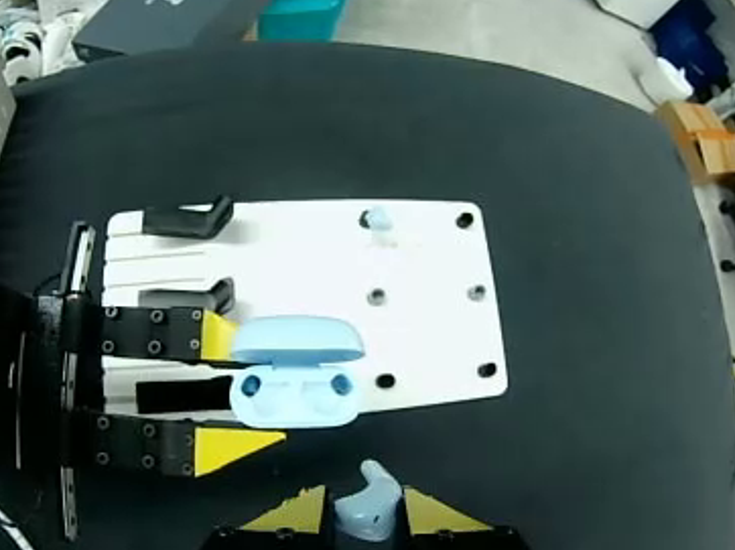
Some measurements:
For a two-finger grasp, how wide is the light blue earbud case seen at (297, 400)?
40mm
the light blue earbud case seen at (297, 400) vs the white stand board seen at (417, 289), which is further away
The white stand board
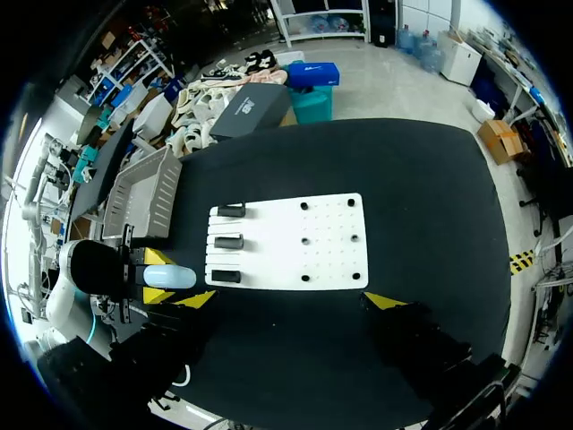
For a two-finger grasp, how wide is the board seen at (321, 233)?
159mm
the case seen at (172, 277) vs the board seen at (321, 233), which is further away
The board
